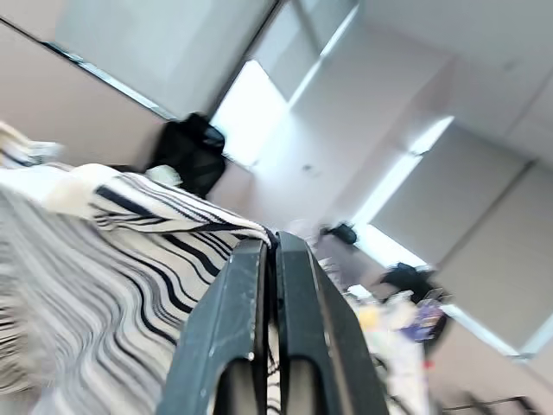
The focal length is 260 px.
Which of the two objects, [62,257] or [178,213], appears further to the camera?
[62,257]

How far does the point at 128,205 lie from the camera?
11.4cm

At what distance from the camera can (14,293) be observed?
16.8 cm

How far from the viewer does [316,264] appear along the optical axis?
2.88 inches

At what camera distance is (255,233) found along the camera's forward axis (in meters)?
0.09

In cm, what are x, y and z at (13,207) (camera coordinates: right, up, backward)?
(-14.2, 0.8, -14.0)

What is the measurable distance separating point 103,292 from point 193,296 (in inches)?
2.34

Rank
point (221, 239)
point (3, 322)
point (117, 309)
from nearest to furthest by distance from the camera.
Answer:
point (221, 239), point (117, 309), point (3, 322)

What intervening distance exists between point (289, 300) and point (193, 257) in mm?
63

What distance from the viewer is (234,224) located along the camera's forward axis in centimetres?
9.6

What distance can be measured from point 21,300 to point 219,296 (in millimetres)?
189

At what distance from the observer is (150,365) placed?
0.12m

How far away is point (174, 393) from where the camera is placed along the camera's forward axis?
51mm

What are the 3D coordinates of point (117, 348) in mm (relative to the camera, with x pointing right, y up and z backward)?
(-80, -64, -133)

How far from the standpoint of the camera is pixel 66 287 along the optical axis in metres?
0.15

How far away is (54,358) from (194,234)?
0.536ft

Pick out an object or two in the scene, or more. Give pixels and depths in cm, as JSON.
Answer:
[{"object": "T-shirt", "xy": [104, 260], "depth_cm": 13.3}]
